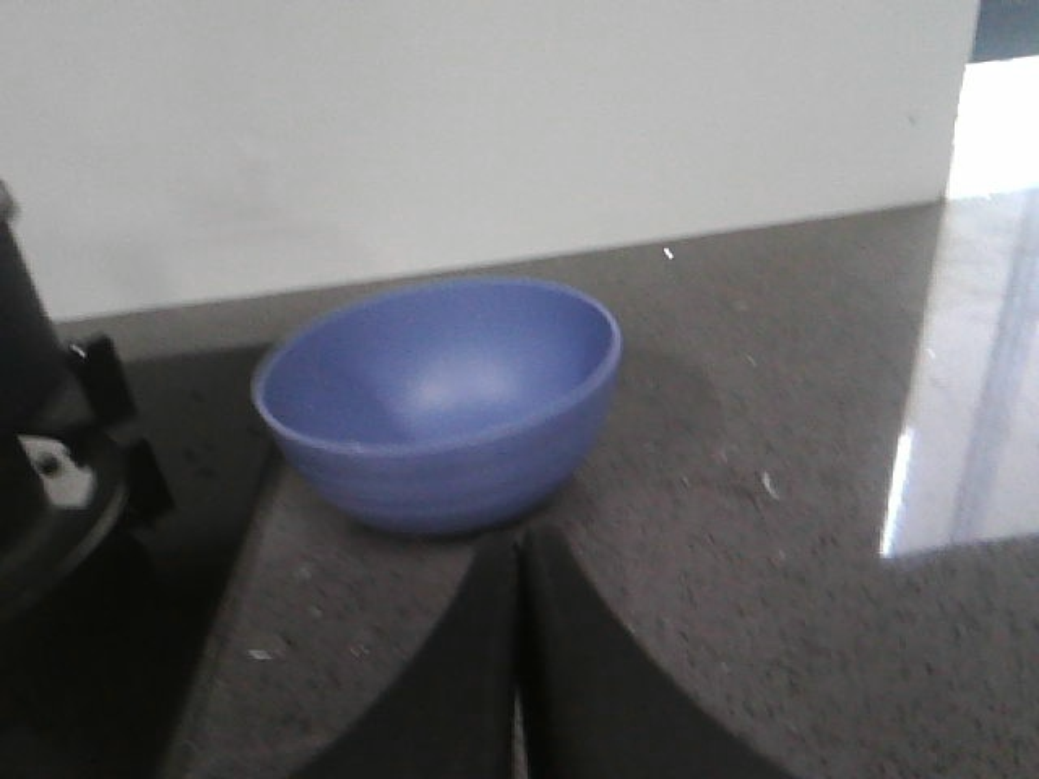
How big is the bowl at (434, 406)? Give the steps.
Physical span ≈ 13.2 cm
Edge pixels: (282, 448), (617, 364)
Span in pixels = sqrt((617 - 282)^2 + (448 - 364)^2) = 345 px
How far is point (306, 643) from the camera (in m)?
0.291
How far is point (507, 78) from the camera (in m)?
0.557
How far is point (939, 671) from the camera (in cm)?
25.2
